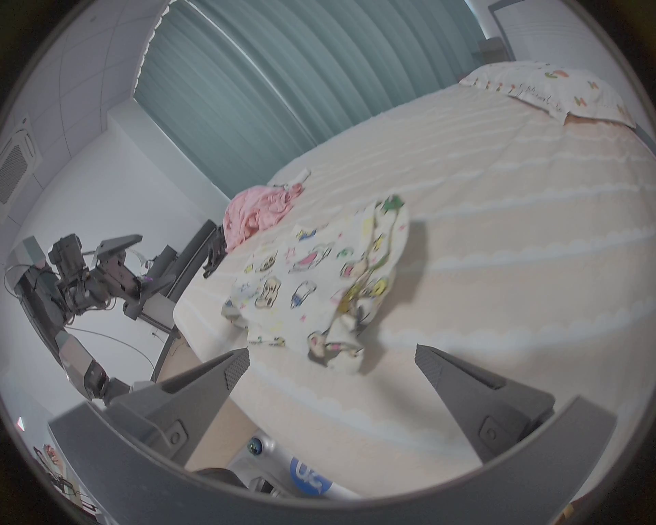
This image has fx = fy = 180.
**i need the depth for the surface at <252, 131>
1: 9.75 m
2: 2.73 m
3: 5.16 m
4: 1.44 m**
4

**does the surface at <323, 113> sit closer to the lens than the surface at <381, 334> does
1: No
2: Yes**
1

**Range to the surface at <319, 405>?
1: 0.04 m
2: 0.25 m
3: 0.08 m
4: 0.14 m**
4

**Which is more close to camera, the surface at <188, 200> or the surface at <163, 259>?
1: the surface at <188, 200>
2: the surface at <163, 259>**
2

**Give the depth of the surface at <452, 176> relative to the camera.
1: 0.22 m
2: 0.31 m
3: 0.43 m
4: 0.15 m**
1

**Estimate the true distance between the surface at <323, 113> and the surface at <452, 176>.
1: 2.22 m
2: 1.51 m
3: 4.81 m
4: 3.27 m**
2

